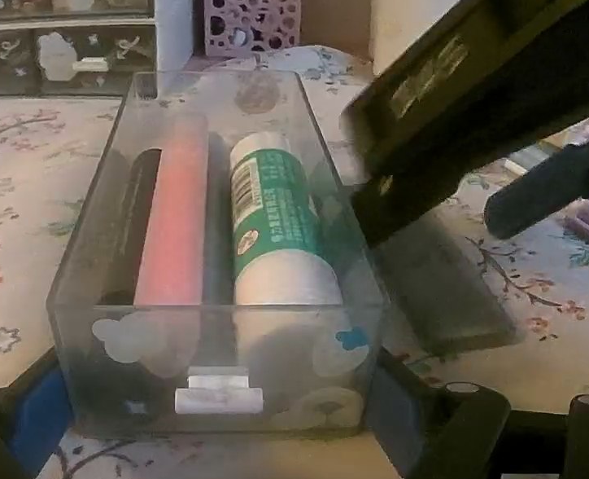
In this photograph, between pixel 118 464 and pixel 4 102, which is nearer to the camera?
pixel 118 464

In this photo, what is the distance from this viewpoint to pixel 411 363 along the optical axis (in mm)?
173

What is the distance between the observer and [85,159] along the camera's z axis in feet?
0.865

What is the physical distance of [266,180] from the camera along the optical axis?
0.615 feet

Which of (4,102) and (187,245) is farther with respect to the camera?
(4,102)

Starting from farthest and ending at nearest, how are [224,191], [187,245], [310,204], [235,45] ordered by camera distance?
[235,45]
[224,191]
[310,204]
[187,245]

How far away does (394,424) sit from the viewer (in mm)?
114

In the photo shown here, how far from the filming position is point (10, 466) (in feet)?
0.233

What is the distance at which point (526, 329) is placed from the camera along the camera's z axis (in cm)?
18.6

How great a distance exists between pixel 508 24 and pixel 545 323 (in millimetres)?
115

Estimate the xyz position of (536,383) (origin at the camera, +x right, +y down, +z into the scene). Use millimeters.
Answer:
(72, 42, 165)

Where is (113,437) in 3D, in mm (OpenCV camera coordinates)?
(-44, 50, 141)

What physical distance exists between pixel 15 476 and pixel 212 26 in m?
0.388

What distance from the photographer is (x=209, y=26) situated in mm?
405

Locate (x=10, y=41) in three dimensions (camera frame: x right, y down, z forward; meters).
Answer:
(-0.163, -0.116, 0.313)

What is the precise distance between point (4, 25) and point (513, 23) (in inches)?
11.89

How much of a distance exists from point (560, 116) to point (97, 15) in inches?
10.30

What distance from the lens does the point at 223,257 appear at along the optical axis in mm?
178

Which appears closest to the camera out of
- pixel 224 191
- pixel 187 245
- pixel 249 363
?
pixel 249 363

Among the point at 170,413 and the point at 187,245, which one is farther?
the point at 187,245

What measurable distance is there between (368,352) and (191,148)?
0.114 meters

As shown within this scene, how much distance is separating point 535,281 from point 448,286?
3.5 centimetres

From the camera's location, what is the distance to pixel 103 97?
0.331 m
